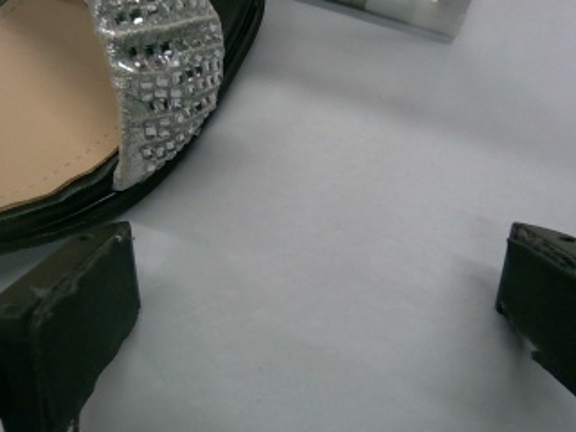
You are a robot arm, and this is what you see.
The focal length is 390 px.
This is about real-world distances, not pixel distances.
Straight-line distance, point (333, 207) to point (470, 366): 5 centimeters.
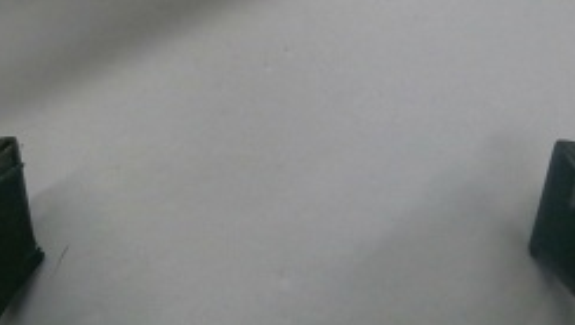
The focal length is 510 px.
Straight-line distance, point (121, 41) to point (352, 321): 8 centimeters.
